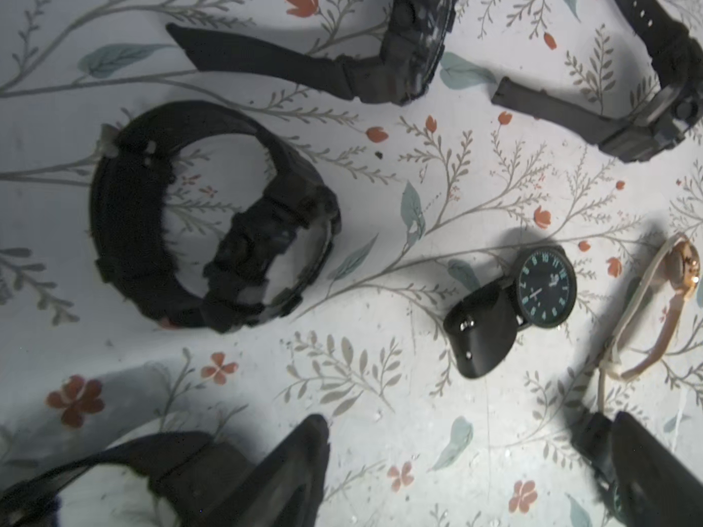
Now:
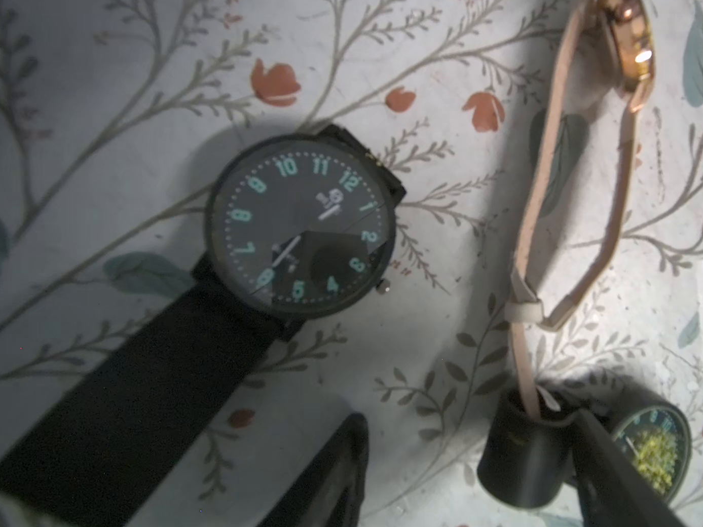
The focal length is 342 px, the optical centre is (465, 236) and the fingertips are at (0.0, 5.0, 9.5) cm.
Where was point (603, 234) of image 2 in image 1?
[650, 349]
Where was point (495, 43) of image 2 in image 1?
[627, 240]
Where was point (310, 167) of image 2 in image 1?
[552, 261]
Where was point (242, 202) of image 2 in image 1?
[527, 265]
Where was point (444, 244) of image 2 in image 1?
[578, 320]
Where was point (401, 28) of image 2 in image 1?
[595, 217]
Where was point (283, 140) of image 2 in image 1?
[544, 244]
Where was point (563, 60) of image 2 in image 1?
[655, 263]
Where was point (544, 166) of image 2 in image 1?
[635, 304]
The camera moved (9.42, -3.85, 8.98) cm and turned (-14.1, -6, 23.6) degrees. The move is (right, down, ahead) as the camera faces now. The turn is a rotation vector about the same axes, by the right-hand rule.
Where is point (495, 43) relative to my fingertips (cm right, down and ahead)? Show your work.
Match in image 1: (627, 240)
Lens distortion: small
Without the rotation = (627, 240) rotated by (14.1, 6, -23.6) degrees = (651, 73)
Shift in x = 651 - 495 = 156 px
Pixels from centre = 651 - 465 = 186 px
Depth = (focal length * move right - pixels from centre * move ahead) / shift = (342 * 9.42 - 186 * 8.98) / 156 = (3221.64 - 1670.28) / 156 = 1551.36 / 156 = 9.9 cm
Right of the camera ≈ 0.9 cm
Down from the camera ≈ -5.3 cm
Offset = (right, down, depth) - fingertips = (0.9, -5.3, 9.9) - (0.0, 5.0, 9.5) = (0.9, -10.3, 0.4) cm
Would closing now pinch that exact spot? no
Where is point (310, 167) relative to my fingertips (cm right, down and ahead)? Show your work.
Match in image 1: (552, 261)
Lens distortion: small
Without the rotation = (552, 261) rotated by (14.1, 6, -23.6) degrees = (578, 131)
Shift in x = 578 - 310 = 268 px
Pixels from centre = 578 - 465 = 113 px
Depth = (focal length * move right - pixels from centre * move ahead) / shift = (342 * 9.42 - 113 * 8.98) / 268 = (3221.64 - 1014.74) / 268 = 2206.9 / 268 = 8.2 cm
Right of the camera = (x - centre x) * depth / focal length = (310 - 465) * 8.2 / 342 = -3.7 cm
Down from the camera = (y - centre y) * depth / focal length = (167 - 236) * 8.2 / 342 = -1.7 cm
Offset = (right, down, depth) - fingertips = (-3.7, -1.7, 8.2) - (0.0, 5.0, 9.5) = (-3.7, -6.7, -1.3) cm
Would closing now pinch that exact spot? no
